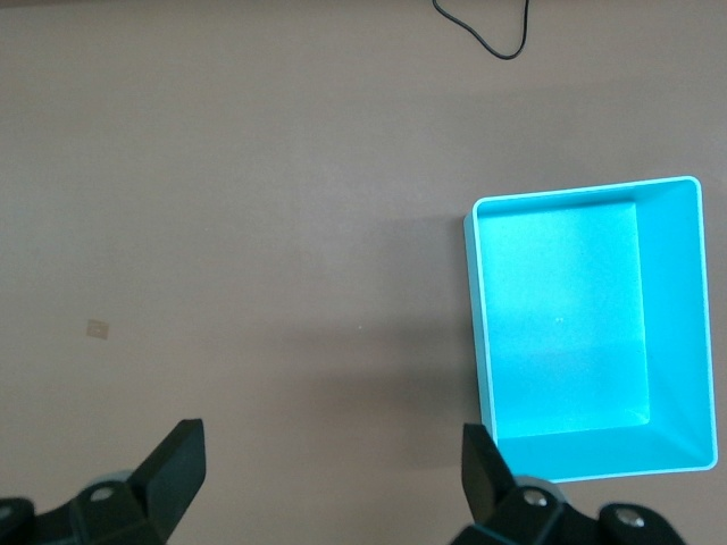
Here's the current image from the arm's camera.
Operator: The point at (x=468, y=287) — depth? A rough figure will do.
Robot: 57 cm.
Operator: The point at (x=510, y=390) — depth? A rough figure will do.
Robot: 57 cm.
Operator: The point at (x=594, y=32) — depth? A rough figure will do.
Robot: 55 cm.
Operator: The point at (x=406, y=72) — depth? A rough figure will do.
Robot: 56 cm.
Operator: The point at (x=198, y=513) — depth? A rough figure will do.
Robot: 60 cm.
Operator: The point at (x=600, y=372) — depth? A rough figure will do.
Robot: 57 cm.
